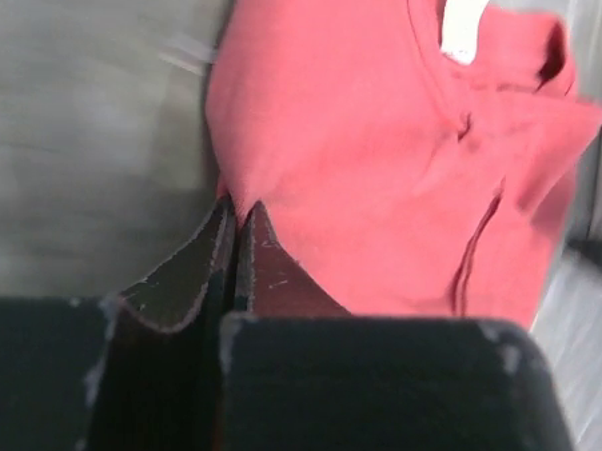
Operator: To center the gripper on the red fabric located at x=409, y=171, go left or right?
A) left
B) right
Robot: B) right
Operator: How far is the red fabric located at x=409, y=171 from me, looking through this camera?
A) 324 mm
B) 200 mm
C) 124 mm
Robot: B) 200 mm
